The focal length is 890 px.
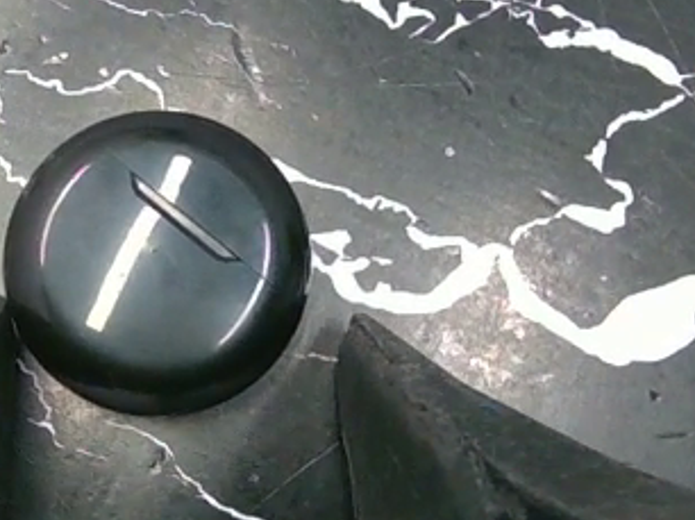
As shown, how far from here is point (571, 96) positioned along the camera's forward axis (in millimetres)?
171

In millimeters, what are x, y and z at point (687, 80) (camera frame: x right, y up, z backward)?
(61, 33, -175)

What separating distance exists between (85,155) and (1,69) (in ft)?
0.10

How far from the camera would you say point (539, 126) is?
0.554ft

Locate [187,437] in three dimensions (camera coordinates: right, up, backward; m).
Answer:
(-0.027, -0.030, -0.148)

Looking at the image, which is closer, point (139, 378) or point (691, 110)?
point (139, 378)

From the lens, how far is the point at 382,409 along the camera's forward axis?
0.12 meters

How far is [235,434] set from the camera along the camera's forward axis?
15.0 cm

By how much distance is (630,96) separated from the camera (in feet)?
0.57

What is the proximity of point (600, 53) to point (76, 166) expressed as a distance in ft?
0.32

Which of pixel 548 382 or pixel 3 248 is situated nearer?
pixel 3 248

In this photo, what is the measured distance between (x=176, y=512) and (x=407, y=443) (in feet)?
0.19

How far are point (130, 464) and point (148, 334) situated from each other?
2.6cm

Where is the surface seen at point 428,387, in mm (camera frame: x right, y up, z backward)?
(9, -15, -113)

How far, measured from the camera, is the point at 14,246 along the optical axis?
0.450 feet

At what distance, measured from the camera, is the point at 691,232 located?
0.17 meters

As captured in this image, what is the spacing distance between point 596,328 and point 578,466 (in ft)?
0.25

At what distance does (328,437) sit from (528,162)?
0.199 feet

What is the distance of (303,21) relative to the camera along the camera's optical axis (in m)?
0.17

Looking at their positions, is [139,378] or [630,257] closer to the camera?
[139,378]

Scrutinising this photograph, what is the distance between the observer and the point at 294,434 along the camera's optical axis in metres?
0.15
